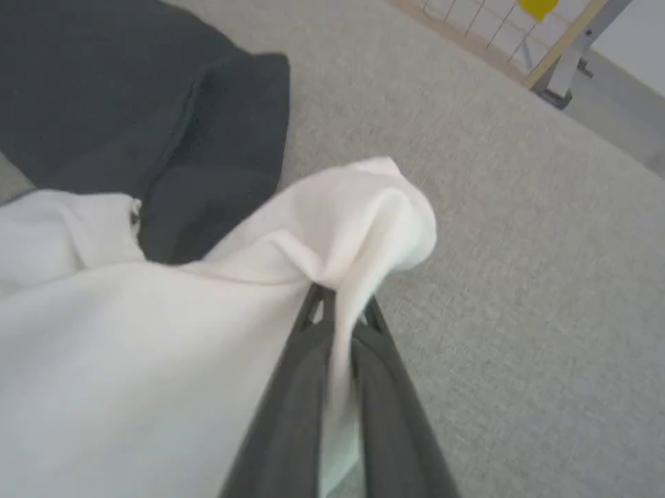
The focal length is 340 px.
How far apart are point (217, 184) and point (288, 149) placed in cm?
4.5

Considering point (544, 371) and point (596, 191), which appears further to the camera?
point (596, 191)

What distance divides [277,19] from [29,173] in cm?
17.9

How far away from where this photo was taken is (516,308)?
179 mm

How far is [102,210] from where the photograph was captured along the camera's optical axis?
15.2cm

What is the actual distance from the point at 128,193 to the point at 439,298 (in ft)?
0.521

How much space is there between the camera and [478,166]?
217 millimetres

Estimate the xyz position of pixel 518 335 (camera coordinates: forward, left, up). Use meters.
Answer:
(0.173, -0.093, -0.043)

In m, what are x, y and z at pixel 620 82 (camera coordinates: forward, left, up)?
(0.748, -0.642, 0.372)

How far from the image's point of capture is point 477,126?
234 millimetres

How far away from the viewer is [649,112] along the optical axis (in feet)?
2.511

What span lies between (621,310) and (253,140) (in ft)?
0.758

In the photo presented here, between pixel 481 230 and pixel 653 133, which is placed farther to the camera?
pixel 653 133

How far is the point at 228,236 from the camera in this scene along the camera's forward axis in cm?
14.9

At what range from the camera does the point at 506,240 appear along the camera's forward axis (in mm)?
197

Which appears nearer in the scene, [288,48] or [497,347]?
[497,347]

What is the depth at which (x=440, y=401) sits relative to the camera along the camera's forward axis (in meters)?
0.152

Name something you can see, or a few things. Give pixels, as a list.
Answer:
- white cloth [354, 228]
